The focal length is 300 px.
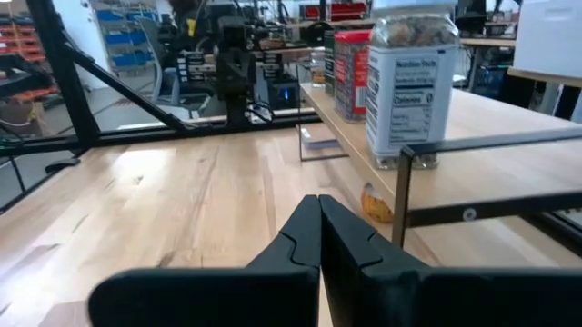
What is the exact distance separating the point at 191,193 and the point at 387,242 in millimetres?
454

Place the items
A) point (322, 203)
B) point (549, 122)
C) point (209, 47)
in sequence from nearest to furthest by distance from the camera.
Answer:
point (322, 203) → point (549, 122) → point (209, 47)

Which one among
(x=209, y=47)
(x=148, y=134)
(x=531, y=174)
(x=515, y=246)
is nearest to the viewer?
(x=531, y=174)

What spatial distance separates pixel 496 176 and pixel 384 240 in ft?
0.461

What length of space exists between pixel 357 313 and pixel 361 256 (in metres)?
0.012

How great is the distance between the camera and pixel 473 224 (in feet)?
1.181

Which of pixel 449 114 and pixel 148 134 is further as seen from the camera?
pixel 148 134

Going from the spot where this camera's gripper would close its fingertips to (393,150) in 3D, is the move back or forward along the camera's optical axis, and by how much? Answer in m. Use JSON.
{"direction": "forward", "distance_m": 0.075}

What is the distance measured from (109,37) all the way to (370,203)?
5325 mm

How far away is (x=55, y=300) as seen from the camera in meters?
0.296

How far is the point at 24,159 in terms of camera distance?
67.2cm

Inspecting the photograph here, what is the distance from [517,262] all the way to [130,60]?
17.536 ft

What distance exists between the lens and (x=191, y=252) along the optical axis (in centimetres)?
35.0

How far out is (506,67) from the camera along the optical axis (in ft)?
8.939

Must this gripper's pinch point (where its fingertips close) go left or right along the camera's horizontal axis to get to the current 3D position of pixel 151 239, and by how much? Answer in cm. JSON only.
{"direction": "left", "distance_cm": 18.9}

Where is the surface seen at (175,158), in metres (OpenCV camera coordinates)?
(-0.242, -0.007, 0.622)

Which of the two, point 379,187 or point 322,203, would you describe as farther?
point 379,187

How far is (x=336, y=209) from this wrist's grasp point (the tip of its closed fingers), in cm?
1.8

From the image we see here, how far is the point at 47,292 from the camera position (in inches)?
12.09

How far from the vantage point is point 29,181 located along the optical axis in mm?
565

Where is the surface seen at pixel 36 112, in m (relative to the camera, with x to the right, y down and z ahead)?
(-2.517, -0.495, 2.896)

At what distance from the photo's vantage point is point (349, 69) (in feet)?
0.881

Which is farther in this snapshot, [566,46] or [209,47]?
[566,46]

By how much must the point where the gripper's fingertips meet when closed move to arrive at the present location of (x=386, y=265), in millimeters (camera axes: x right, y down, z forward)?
(9, 3, -50)

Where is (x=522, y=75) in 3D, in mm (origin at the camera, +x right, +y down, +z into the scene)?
(842, -312, 1055)

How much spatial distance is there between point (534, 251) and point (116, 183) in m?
0.617

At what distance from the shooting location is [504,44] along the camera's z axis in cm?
261.6
